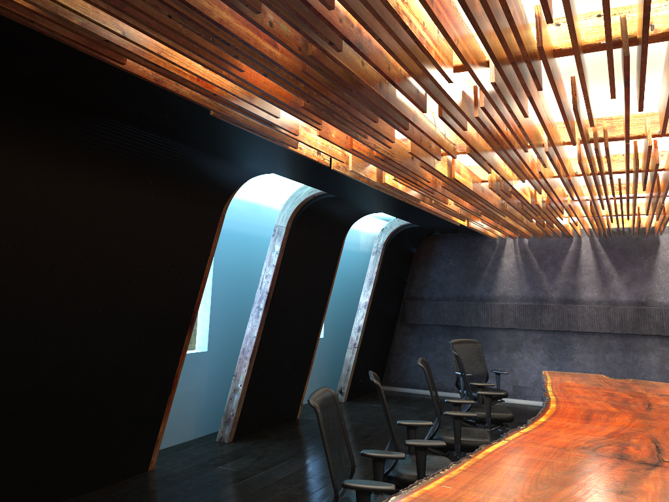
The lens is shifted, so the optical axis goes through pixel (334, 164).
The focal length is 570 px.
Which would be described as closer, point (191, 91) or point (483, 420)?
point (191, 91)

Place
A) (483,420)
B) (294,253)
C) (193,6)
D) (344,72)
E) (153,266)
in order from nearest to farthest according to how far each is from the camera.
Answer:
(193,6) < (344,72) < (153,266) < (483,420) < (294,253)

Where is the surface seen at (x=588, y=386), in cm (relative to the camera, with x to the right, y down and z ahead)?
(305, 266, 688)

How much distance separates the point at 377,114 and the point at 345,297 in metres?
8.42

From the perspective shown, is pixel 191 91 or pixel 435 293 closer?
pixel 191 91

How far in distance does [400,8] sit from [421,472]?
3325mm

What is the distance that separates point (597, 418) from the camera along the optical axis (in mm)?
5023

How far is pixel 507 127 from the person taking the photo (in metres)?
4.01

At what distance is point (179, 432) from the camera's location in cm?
702

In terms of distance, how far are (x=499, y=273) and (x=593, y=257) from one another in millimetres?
1668

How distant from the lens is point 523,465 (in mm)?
3550

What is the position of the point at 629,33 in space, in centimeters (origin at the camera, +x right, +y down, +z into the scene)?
(146, -65, 283)

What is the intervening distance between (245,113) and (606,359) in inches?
348

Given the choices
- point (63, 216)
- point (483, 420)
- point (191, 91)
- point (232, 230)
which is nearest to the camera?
point (191, 91)

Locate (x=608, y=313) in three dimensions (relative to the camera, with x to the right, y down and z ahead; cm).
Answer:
(471, 255, 986)

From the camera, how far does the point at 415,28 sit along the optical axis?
247 cm

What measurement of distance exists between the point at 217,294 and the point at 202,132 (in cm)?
396

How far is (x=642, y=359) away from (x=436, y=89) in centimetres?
858

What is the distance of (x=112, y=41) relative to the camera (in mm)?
2582

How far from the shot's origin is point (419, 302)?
11.4 metres

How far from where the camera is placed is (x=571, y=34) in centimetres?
240

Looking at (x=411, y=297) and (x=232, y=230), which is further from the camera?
(x=411, y=297)

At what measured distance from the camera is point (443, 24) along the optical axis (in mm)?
2369
